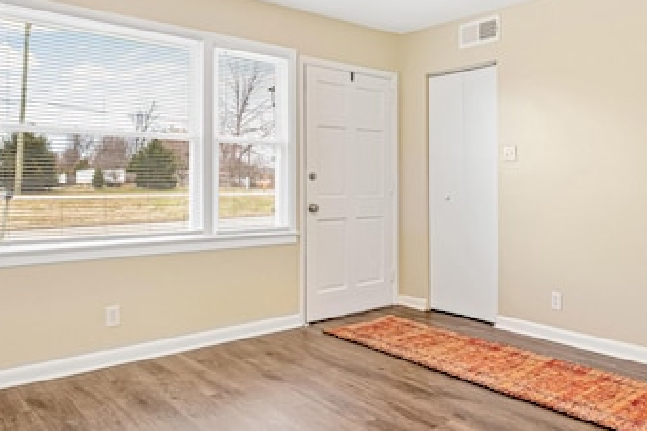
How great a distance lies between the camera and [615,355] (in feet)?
11.9

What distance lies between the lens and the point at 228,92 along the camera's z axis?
14.5ft

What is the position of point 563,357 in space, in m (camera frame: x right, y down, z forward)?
(1.62, 0.95, 3.65)

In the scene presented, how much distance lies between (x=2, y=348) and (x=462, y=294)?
3.31 meters

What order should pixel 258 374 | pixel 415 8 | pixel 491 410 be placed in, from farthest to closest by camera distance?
1. pixel 415 8
2. pixel 258 374
3. pixel 491 410

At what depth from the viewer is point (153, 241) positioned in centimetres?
405

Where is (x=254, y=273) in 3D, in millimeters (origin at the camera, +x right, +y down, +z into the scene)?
(-507, 443, 4539)

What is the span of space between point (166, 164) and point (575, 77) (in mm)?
2981

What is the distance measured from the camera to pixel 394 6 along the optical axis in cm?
444

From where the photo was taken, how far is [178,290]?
4178mm

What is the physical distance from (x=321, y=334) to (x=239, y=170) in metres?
1.43

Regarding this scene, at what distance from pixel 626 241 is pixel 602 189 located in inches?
15.2

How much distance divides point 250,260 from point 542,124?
97.1 inches

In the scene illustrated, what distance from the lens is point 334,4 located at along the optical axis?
4.46m

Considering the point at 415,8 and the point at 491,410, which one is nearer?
the point at 491,410

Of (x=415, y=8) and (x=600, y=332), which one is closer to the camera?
(x=600, y=332)

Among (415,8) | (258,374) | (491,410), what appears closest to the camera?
(491,410)

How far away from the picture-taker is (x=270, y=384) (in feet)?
11.4

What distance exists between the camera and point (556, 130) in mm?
3948

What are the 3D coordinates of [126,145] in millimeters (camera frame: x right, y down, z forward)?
(-1298, -481, 4005)

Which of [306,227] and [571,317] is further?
[306,227]

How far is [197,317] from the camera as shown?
4.27m

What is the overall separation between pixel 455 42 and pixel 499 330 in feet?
8.07
